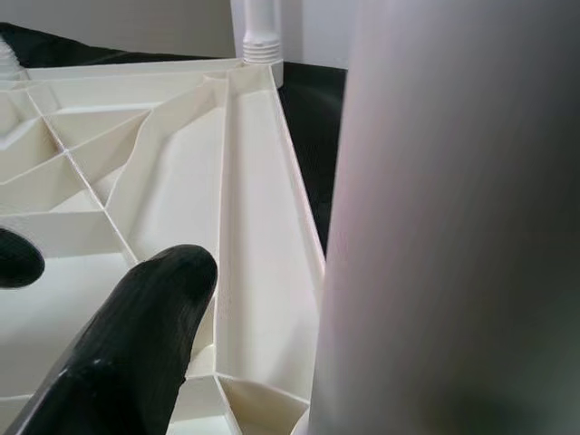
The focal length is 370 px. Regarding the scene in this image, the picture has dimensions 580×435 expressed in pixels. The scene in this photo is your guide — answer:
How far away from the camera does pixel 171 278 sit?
78mm

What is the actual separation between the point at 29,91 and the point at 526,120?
0.461 m

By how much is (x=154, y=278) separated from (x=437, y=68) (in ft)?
0.223

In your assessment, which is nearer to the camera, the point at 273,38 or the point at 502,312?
the point at 502,312

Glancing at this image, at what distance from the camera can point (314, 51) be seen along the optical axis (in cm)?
44.8

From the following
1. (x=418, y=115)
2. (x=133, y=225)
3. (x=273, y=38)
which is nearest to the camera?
(x=418, y=115)

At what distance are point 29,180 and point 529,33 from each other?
0.962 ft

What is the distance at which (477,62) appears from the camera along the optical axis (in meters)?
0.078

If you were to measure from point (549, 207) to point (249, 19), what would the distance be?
487mm

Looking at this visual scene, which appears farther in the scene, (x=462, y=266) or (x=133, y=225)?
(x=133, y=225)

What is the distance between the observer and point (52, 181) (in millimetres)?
264

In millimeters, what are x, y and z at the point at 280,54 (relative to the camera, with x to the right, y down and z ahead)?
(-13, -202, 471)

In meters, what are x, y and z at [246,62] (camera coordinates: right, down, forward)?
(-0.056, -0.193, 0.474)

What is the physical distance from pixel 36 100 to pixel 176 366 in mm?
417

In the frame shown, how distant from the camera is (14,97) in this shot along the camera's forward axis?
0.371 metres

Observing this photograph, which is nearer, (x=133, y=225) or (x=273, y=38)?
(x=133, y=225)

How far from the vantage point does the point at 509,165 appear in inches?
2.40

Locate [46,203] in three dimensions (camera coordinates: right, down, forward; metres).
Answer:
(-0.165, -0.006, 0.248)

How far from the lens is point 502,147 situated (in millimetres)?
62

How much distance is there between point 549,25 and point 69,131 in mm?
374

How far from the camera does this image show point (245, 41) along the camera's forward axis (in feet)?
1.572

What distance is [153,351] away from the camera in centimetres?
6.4

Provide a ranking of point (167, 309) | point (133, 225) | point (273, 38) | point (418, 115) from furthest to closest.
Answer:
1. point (273, 38)
2. point (133, 225)
3. point (167, 309)
4. point (418, 115)
